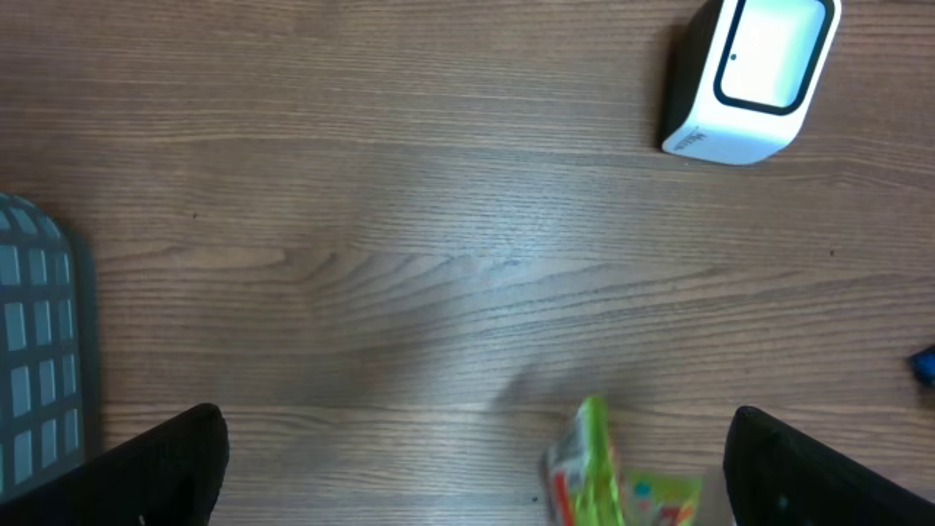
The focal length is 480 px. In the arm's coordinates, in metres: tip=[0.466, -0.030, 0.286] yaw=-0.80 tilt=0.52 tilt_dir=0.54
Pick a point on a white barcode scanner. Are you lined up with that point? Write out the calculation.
White barcode scanner: at (754, 46)
Going straight down, the gripper lands at: (422, 323)
Offset right in the image ≈ 0.231 m
Offset up in the image ≈ 0.205 m
Image right, in the arm's axes = (cos(yaw), sin(yaw)) = (cos(-0.80), sin(-0.80)) = (0.697, -0.717)
Image up, in the arm's axes = (-sin(yaw), cos(yaw)) = (0.717, 0.697)
Move = offset right · image right + offset up · image up = 0.231 · (0.697, -0.717) + 0.205 · (0.717, 0.697) = (0.308, -0.023) m
Target = tip + move = (0.466, -0.030) + (0.308, -0.023) = (0.774, -0.053) m
Length of the move = √(0.308² + (-0.023)²) = 0.309 m
Lined up (within 0.02 m)? 0.309 ≥ 0.02, so no
